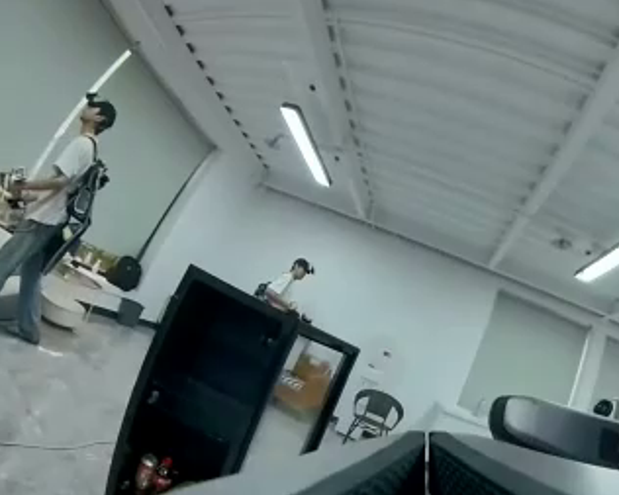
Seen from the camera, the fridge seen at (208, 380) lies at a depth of 1.1 m.
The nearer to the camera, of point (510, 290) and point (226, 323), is point (226, 323).
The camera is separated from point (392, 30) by 1.7 m.
